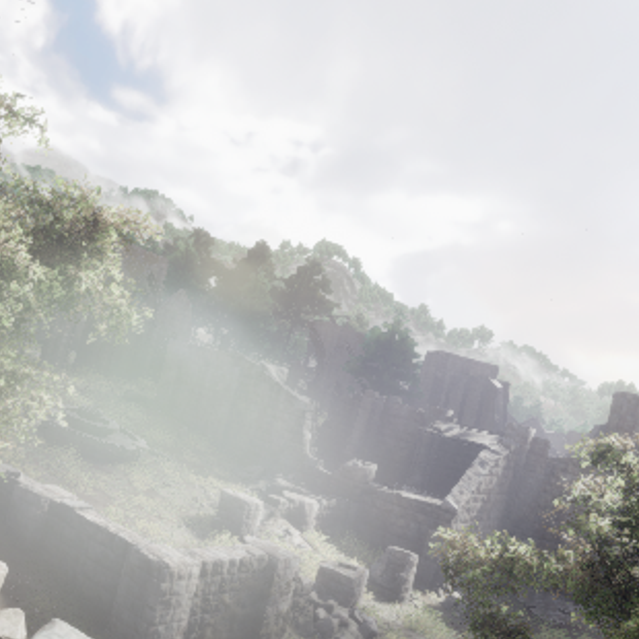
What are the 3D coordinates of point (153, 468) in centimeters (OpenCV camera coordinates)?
(-776, 692, 2971)

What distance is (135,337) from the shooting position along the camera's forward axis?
48120 millimetres

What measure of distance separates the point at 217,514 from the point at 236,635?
345 inches

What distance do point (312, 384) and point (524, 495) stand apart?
26.6 metres

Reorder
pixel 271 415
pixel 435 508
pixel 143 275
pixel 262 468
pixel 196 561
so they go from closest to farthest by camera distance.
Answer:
pixel 196 561, pixel 435 508, pixel 262 468, pixel 271 415, pixel 143 275

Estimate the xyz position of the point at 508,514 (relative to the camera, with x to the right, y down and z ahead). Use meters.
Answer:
(10.42, 11.19, 40.30)

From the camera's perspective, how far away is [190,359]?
139 feet

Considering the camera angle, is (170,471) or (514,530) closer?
(170,471)

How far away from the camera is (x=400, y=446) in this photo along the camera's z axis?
146 feet

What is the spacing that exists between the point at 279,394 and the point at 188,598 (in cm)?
2296

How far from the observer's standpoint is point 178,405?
42134 mm

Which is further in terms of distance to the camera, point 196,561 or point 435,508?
point 435,508

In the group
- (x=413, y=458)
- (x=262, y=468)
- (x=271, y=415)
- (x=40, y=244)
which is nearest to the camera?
(x=40, y=244)

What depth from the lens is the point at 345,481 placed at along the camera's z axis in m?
35.2

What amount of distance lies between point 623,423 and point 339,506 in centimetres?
1878

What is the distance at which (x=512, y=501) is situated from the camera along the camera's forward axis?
40.4 meters

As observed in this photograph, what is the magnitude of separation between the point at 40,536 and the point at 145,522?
19.9 feet

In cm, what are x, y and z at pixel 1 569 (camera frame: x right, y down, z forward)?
(-330, 260, 645)

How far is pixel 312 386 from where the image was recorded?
6405 cm

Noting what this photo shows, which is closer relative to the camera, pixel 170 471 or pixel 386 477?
pixel 170 471

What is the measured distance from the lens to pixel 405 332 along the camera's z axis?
5206cm

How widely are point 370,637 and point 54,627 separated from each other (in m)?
17.1

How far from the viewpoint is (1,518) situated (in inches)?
718
